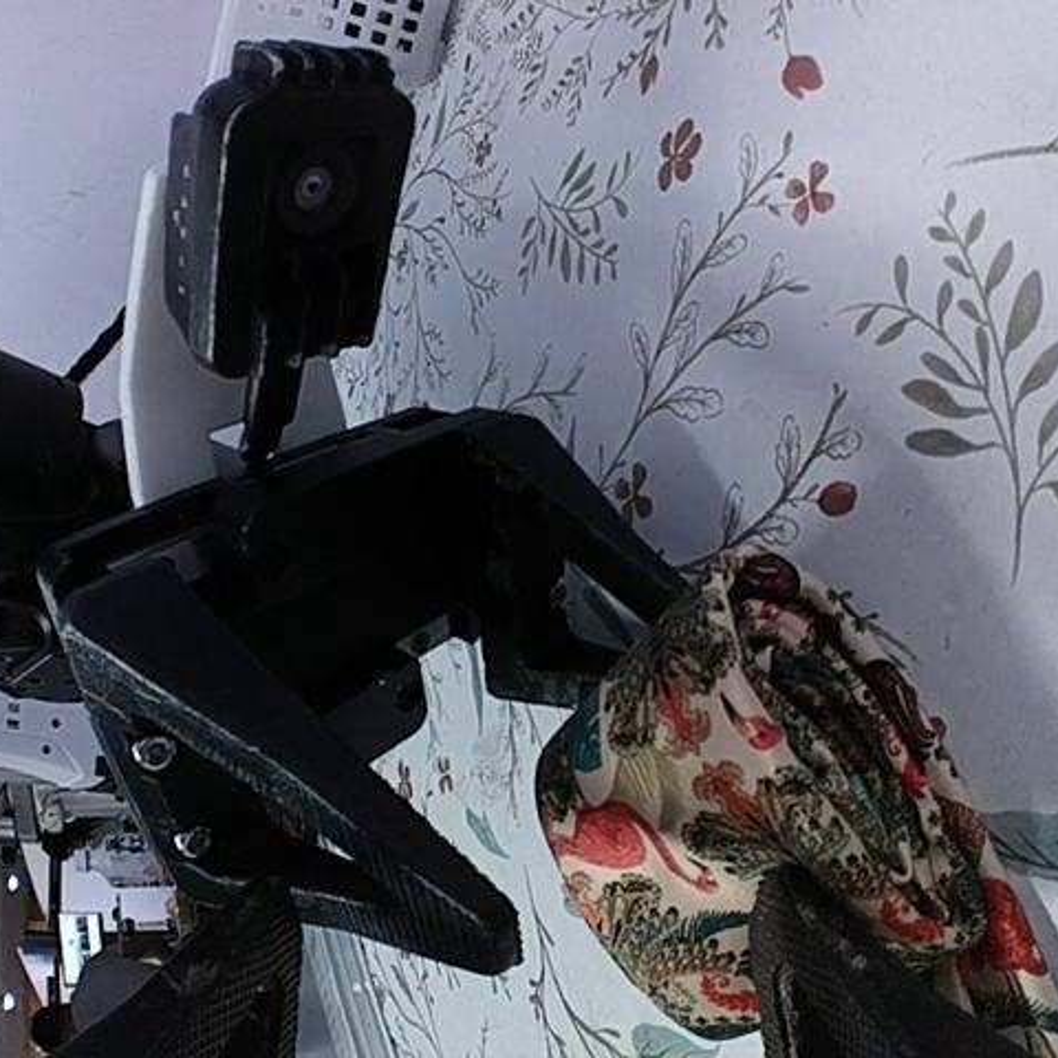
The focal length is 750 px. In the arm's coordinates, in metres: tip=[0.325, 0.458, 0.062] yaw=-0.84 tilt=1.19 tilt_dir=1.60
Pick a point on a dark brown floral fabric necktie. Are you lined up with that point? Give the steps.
Dark brown floral fabric necktie: pixel (757, 739)
Spot straight below the gripper: (527, 908)
Error right in the image ≈ 0.024 m
Error up in the image ≈ 0.023 m
Image right, in the arm's axes = (cos(yaw), sin(yaw)) = (cos(-0.84), sin(-0.84)) = (0.667, -0.745)
Image up, in the arm's axes = (-sin(yaw), cos(yaw)) = (0.745, 0.667)
Move = error right × image right + error up × image up = 0.024 × (0.667, -0.745) + 0.023 × (0.745, 0.667) = (0.033, -0.003) m
Target = tip + move = (0.325, 0.458) + (0.033, -0.003) = (0.358, 0.455) m
Length of the move = √(0.033² + (-0.003)²) = 0.033 m
Lined up (within 0.02 m)? 0.033 ≥ 0.02, so no
